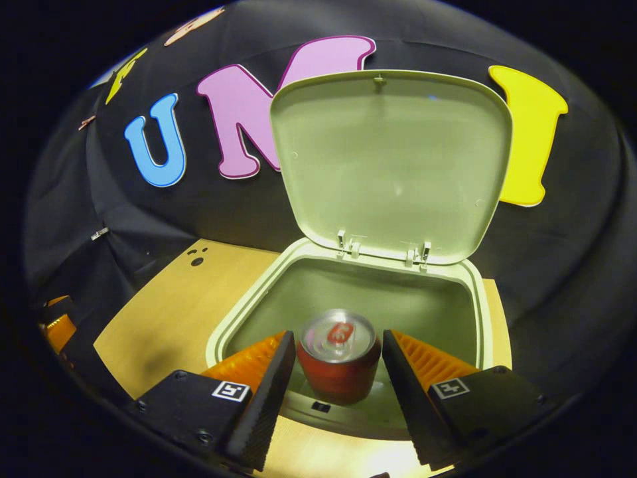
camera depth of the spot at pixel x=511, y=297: 38.0 cm
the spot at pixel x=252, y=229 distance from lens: 50.7 cm
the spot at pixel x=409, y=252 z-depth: 17.4 cm
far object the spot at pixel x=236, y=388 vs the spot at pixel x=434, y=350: the spot at pixel x=434, y=350
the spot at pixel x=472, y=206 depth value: 12.5 cm
